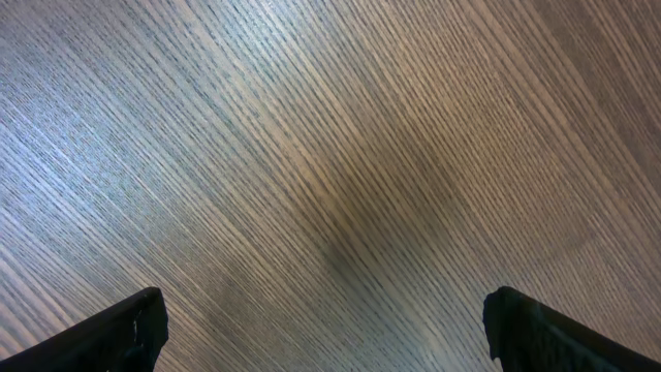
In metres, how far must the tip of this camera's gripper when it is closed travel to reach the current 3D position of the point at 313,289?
0.066

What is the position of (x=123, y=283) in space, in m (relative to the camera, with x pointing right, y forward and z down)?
(-0.096, 0.154, 0.045)

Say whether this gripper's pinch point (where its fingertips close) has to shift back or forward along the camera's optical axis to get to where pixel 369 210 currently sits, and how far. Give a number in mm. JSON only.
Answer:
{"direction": "forward", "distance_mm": 57}

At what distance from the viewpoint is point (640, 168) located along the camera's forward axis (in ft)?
0.509

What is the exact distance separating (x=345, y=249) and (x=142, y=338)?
0.091m

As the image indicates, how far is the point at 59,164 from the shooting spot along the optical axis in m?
0.142

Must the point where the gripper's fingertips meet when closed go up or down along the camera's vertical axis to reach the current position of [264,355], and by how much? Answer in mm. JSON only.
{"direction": "down", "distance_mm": 50}

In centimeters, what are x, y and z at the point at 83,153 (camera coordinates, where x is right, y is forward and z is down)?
(-10.6, 14.1, -1.4)

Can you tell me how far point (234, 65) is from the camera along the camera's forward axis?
13.7 centimetres

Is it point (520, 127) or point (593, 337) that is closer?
point (593, 337)

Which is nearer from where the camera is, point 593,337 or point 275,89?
point 593,337

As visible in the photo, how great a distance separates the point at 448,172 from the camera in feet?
0.494

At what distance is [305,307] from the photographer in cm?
16.0

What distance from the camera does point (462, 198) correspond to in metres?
0.154

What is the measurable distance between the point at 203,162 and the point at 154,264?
0.174ft

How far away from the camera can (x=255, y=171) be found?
5.76 inches

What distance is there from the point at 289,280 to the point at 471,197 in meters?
0.092

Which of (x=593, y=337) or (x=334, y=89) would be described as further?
(x=334, y=89)

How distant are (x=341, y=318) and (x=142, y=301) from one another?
10.1 centimetres

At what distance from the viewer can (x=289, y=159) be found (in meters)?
0.146

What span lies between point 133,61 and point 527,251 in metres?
0.195

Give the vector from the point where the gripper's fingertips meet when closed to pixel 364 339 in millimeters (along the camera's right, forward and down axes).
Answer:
(17, 70, 42)

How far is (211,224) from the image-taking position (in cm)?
15.0

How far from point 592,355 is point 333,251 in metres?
0.106

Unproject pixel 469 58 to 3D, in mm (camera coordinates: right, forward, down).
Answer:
(59, 142, -55)
